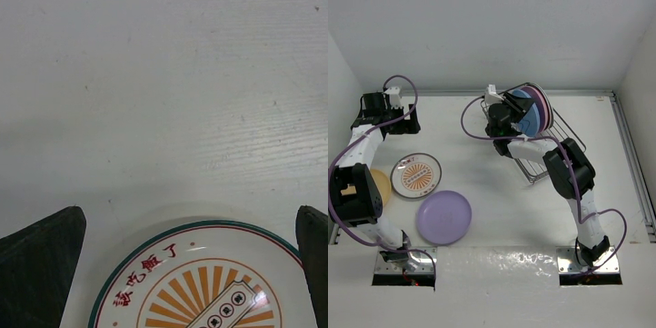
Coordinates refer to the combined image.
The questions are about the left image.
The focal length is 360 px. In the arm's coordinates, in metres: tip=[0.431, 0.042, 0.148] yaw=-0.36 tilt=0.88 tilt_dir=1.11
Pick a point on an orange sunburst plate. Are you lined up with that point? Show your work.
Orange sunburst plate: pixel (208, 316)
Where the gripper would land if it went straight down: (174, 192)
Offset right in the picture ≈ 0.028 m
Offset up in the picture ≈ -0.104 m
Picture right, in the arm's axes = (cos(yaw), sin(yaw)) = (cos(-0.36), sin(-0.36)) = (0.936, -0.352)
Picture up, in the arm's axes = (-sin(yaw), cos(yaw)) = (0.352, 0.936)
Move = offset right × picture right + offset up × picture up = 0.028 × (0.936, -0.352) + (-0.104) × (0.352, 0.936) = (-0.010, -0.107) m
Goal = tip + move = (0.431, 0.042) + (-0.010, -0.107) = (0.421, -0.065) m
Length of the move = √((-0.010)² + (-0.107)²) = 0.107 m
Lined up (within 0.02 m)? 0.107 ≥ 0.02, so no
